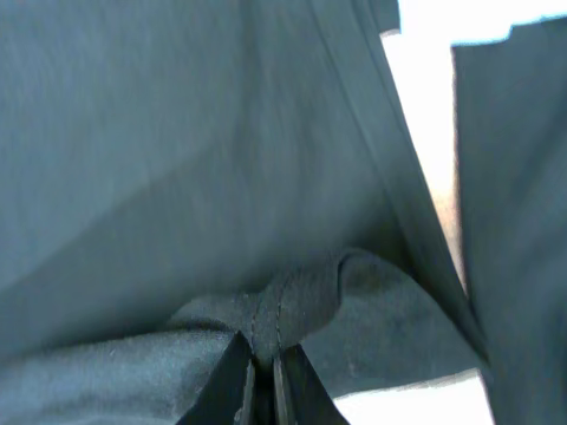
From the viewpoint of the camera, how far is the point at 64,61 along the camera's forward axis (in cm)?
21.6

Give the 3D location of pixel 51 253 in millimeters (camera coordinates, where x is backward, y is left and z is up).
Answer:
(-230, 144, -25)

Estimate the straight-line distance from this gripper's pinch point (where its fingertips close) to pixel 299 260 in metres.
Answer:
0.108

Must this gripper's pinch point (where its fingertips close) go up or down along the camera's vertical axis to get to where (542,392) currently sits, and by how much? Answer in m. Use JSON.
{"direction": "down", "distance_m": 0.046}

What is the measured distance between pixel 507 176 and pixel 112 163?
202 mm

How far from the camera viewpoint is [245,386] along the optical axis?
0.213 ft

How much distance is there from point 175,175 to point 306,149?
0.243 feet

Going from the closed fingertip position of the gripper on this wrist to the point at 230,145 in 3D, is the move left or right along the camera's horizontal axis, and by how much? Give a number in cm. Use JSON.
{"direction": "left", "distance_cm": 2.3}

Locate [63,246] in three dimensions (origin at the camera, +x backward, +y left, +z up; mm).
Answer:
(-228, 136, -21)

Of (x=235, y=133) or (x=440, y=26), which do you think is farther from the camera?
(x=235, y=133)

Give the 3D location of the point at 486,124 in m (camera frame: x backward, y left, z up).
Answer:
(-0.173, -0.089, 0.039)

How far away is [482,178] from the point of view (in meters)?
0.176

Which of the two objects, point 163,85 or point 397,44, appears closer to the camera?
point 397,44

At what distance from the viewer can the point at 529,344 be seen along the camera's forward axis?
177 mm

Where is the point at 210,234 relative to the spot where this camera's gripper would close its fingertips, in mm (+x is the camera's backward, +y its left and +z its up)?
(-113, 35, 23)

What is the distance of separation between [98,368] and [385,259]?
18.2 centimetres

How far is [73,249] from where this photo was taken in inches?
8.91

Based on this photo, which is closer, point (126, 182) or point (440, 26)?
point (440, 26)

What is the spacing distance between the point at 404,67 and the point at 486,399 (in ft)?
0.533

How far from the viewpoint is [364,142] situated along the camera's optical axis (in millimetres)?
190

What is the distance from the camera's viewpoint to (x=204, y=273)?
212 mm

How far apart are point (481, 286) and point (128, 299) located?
0.190 m

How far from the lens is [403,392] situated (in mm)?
199

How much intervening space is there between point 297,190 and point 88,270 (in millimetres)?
137

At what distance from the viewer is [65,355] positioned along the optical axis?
0.234 metres
